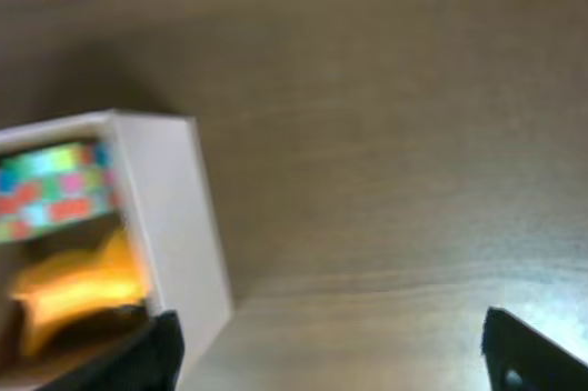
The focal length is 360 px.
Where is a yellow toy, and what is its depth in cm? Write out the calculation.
Pixel: (80, 283)
Opposite edges: (56, 255), (84, 316)
Size in the image = √((84 - 56)² + (316 - 255)²) = 67 px
Real size ≈ 5.9 cm
Depth = focal length × real size / size in the image = 360 × 5.9 / 67 = 31.7 cm
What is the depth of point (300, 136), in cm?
31.1
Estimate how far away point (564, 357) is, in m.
0.07
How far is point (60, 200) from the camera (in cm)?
28.5
